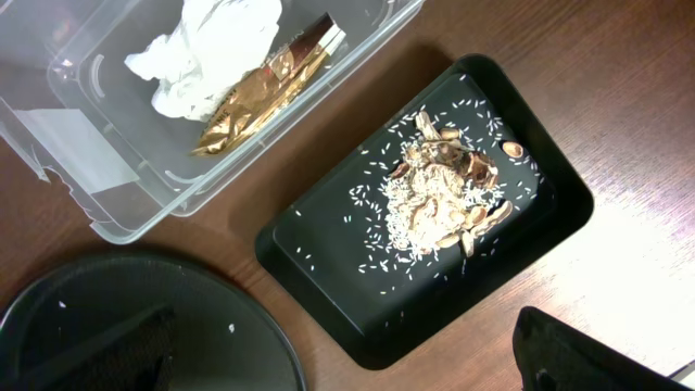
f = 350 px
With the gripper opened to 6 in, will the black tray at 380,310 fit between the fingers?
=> no
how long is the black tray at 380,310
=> 11.1 in
